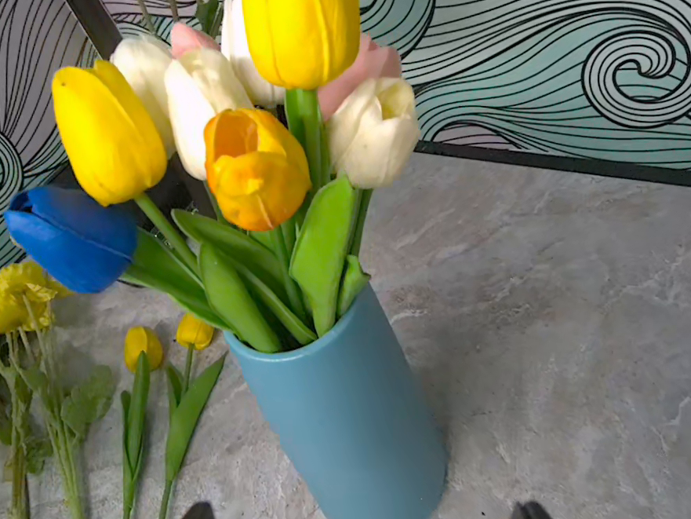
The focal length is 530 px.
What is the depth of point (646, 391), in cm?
40.5
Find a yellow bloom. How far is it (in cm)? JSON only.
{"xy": [256, 156], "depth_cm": 15.2}
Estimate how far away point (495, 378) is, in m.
0.44
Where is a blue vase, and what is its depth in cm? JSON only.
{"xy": [340, 399], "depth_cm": 26.3}
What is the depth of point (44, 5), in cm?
69.5
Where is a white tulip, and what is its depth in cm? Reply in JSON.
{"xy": [371, 127], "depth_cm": 17.4}
